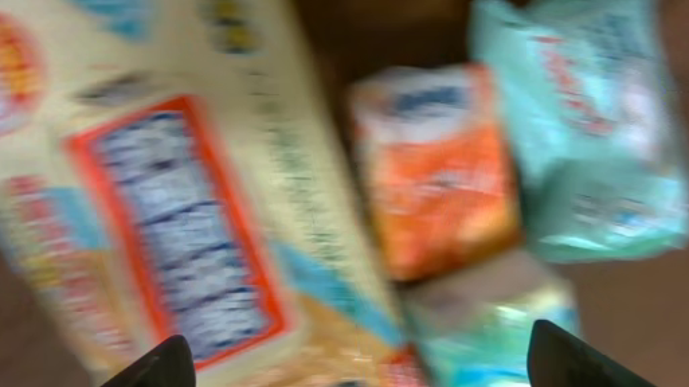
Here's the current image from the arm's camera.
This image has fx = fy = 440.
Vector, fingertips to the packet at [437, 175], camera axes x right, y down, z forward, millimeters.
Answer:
[31, -46, 62]
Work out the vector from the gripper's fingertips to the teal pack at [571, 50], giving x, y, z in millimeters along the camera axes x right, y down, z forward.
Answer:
[79, -91, 59]
